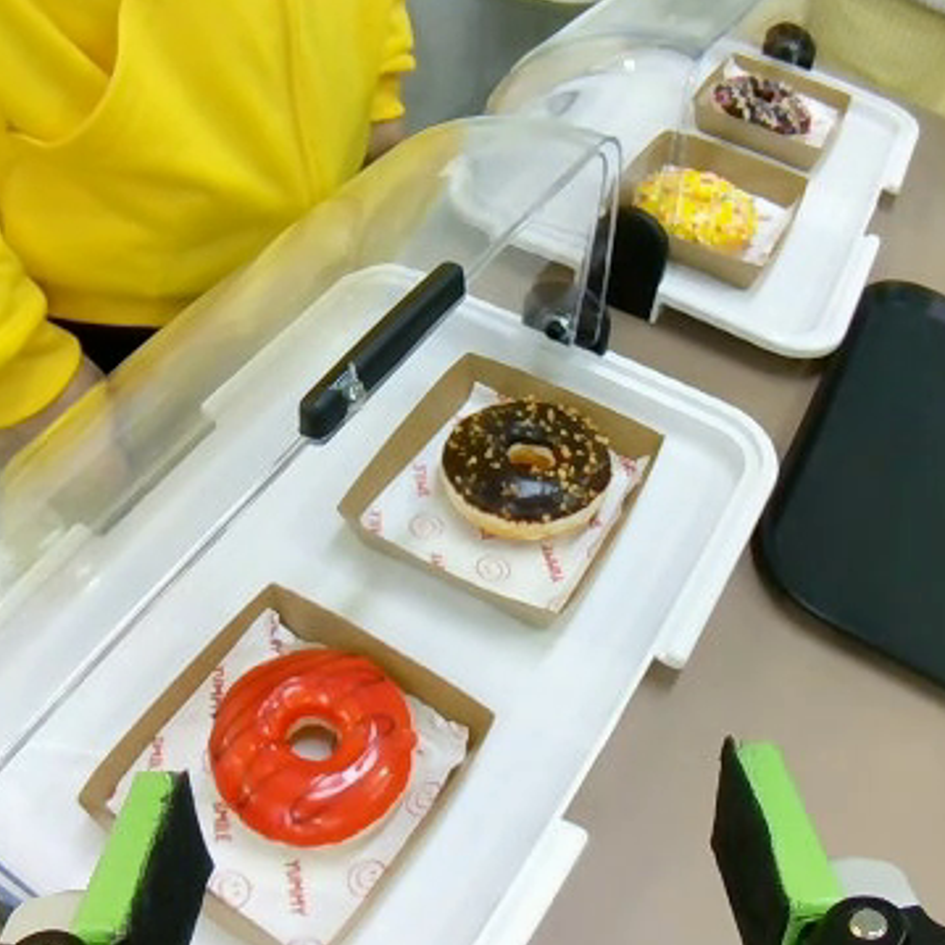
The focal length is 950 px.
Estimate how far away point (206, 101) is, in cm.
52.9
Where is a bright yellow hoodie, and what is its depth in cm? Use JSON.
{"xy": [48, 75], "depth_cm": 47.1}
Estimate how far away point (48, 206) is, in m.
0.530
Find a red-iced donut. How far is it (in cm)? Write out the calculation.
Location: (298, 798)
Endpoints: (213, 773), (410, 724)
Span in pixels = sqrt((410 - 213)**2 + (773 - 724)**2) = 203 px
Real span ~ 8.8 cm
Distance from the camera = focal length * real span / span in pixels = 950 * 8.8 / 203 = 41.2 cm
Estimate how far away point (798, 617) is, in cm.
48.5
